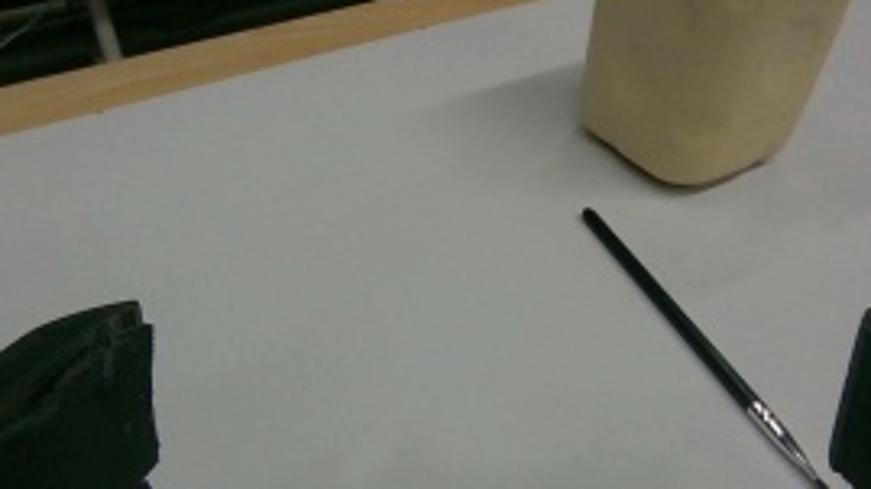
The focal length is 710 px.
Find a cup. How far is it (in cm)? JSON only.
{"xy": [720, 43], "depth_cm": 26.9}
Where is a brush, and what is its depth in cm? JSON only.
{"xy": [694, 344], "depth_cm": 25.7}
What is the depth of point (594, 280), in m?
0.283
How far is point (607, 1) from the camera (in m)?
0.305
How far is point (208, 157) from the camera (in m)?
0.339
